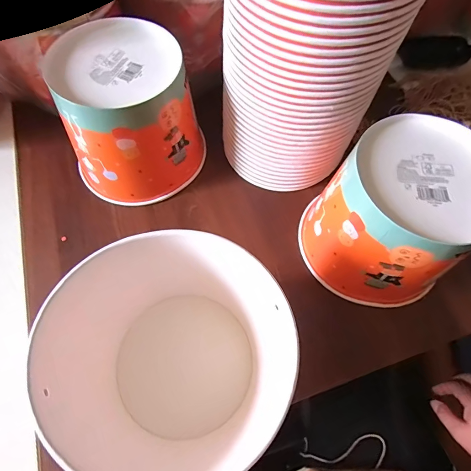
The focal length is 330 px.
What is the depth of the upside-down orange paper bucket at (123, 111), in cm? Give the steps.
Edge pixels: (95, 20), (164, 200)
Physical span ~ 21.9 cm
Apparent span = sqrt((164 - 95)**2 + (200 - 20)**2) = 193 px
Depth = focal length * physical span / apparent span = 330 * 21.9 / 193 = 37.4 cm
